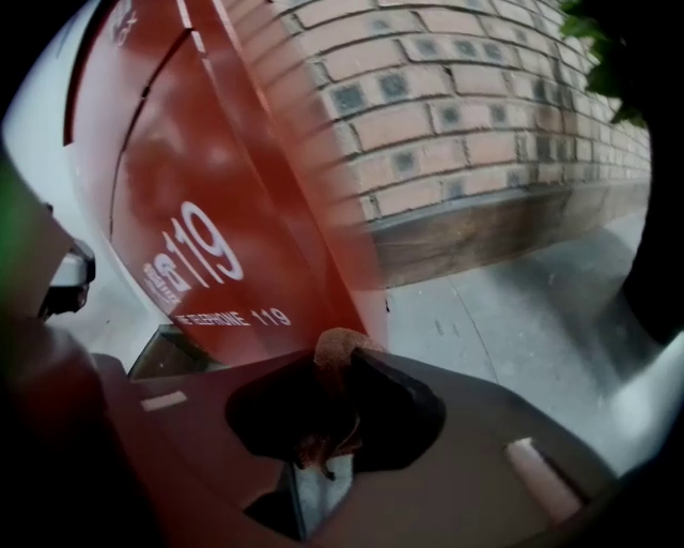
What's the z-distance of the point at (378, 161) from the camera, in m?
0.221 m
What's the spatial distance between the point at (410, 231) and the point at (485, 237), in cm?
15.5 cm
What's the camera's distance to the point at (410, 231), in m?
0.260 m
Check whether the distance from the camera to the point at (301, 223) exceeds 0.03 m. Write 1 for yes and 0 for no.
1
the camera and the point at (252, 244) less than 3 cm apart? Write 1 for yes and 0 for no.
0
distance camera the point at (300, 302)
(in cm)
9.4 cm
